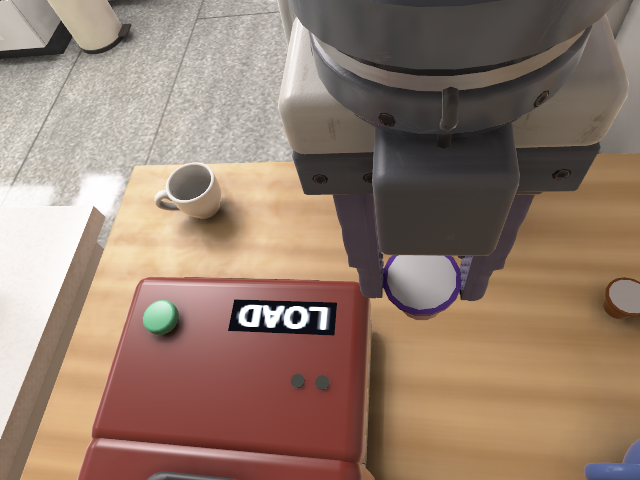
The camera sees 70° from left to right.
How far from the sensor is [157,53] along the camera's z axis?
2.29m

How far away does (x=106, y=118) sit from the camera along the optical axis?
2.10 metres

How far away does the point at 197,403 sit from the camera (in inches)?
10.93

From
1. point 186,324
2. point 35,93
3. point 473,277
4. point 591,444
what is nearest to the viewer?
point 473,277

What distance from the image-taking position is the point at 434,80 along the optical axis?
87 mm

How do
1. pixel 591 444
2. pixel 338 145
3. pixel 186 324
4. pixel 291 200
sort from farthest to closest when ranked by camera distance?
pixel 291 200 → pixel 591 444 → pixel 186 324 → pixel 338 145

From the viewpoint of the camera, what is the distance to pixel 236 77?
210.4 centimetres

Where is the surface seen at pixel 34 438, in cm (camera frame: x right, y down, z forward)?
(-32.9, 22.9, 52.7)

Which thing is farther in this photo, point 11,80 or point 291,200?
point 11,80

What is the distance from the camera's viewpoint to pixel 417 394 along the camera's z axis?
45.0 cm

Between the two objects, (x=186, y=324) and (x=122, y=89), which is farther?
(x=122, y=89)

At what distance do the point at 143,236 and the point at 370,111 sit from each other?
554mm

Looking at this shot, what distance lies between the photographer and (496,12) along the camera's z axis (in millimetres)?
71

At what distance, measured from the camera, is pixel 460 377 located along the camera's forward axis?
1.483ft

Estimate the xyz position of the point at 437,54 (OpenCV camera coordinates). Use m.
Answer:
(0.020, -0.032, 0.078)

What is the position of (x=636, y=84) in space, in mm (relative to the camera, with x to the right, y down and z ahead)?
(877, -431, 1268)

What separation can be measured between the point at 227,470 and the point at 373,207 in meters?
0.18

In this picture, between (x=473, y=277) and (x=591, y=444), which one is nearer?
(x=473, y=277)

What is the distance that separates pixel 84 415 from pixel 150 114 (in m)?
1.82

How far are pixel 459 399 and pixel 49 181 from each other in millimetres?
2030

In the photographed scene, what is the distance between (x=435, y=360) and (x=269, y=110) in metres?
1.68

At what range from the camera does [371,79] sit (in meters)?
0.09

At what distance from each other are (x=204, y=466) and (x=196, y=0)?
8.836ft
